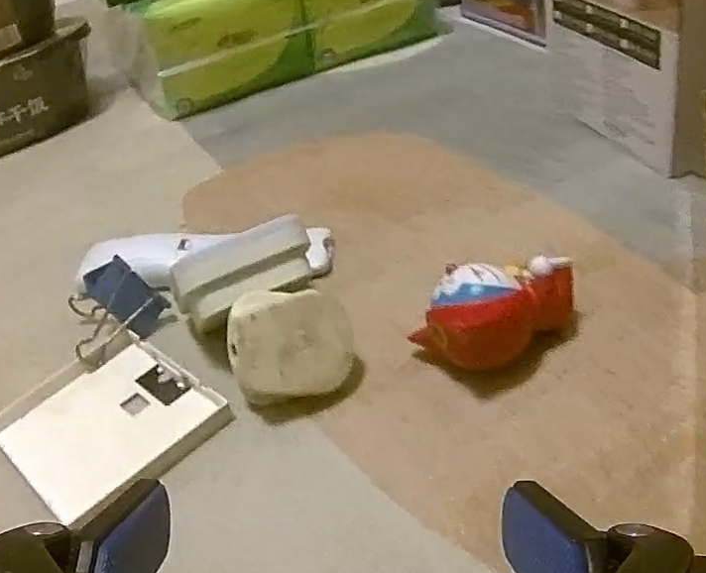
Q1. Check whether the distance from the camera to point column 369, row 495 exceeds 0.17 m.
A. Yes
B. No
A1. A

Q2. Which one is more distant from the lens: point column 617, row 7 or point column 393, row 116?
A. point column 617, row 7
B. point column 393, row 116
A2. B

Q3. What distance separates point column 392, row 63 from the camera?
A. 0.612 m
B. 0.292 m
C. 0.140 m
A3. A

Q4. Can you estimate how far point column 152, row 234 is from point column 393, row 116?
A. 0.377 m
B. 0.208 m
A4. B

